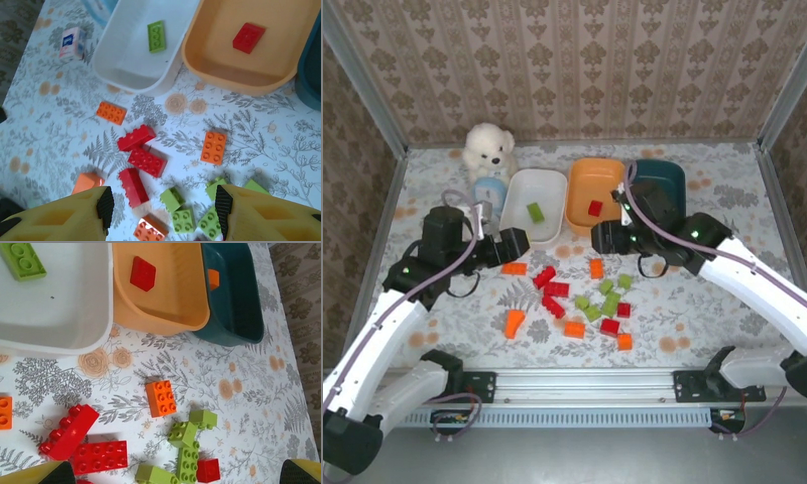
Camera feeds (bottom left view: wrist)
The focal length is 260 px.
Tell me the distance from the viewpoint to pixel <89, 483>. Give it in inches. 10.2 inches
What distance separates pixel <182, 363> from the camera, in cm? 42.5 centimetres
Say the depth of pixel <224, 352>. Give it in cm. 50.5 centimetres
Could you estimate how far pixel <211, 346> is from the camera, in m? 0.487 metres
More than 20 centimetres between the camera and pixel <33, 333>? yes
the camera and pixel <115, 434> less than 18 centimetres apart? no
